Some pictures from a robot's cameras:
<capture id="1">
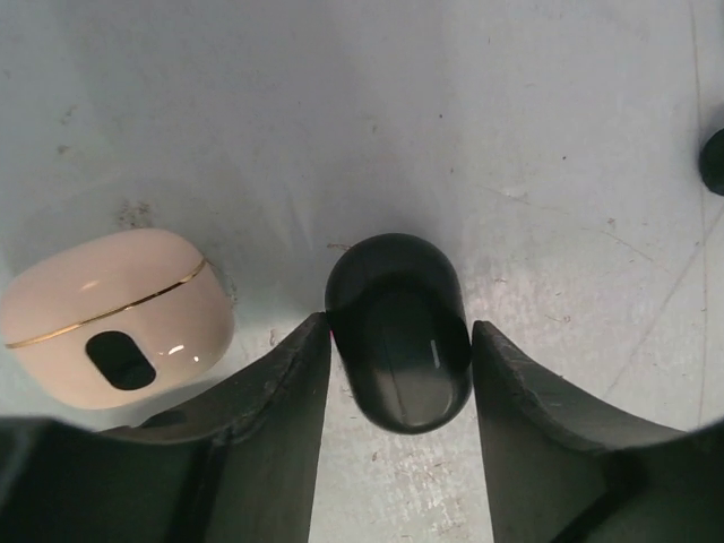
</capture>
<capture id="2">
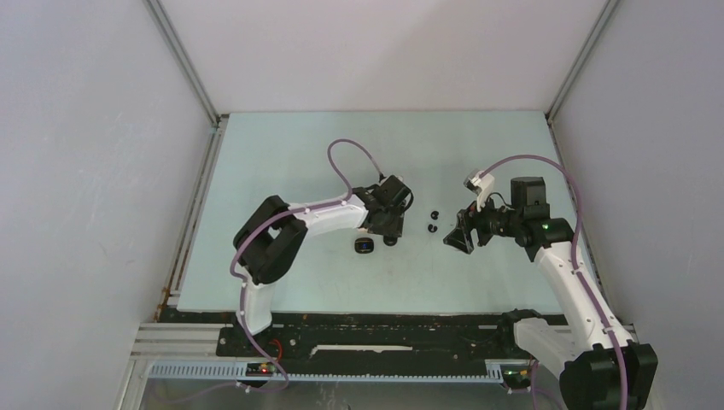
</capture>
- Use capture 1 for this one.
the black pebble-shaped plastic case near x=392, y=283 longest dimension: 60 mm
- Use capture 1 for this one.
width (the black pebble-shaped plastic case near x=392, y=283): 37 mm
